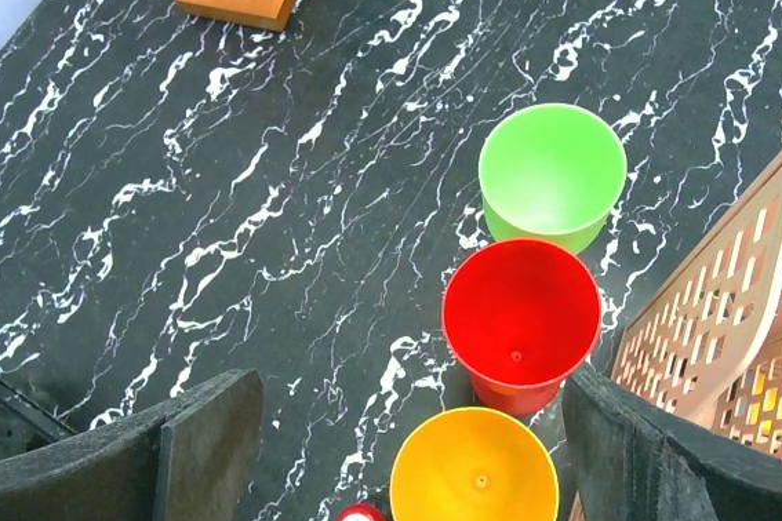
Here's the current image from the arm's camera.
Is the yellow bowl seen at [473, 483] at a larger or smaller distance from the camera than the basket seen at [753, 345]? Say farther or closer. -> farther
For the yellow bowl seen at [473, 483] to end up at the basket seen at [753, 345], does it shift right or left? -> right
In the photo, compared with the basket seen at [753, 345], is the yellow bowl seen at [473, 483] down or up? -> down
